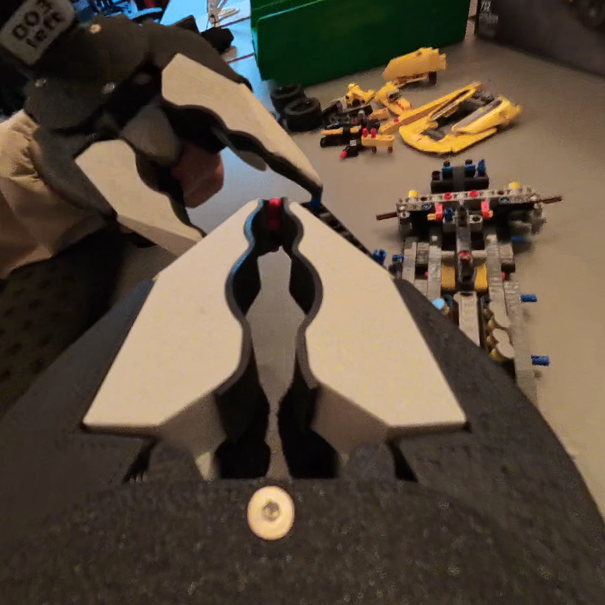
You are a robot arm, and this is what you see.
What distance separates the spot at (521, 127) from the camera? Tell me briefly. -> Approximately 34.8 cm.
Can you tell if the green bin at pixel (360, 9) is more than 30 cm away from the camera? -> yep
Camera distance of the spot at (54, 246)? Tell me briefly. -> About 33.4 cm.
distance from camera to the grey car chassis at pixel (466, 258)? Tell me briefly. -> 20.8 cm.
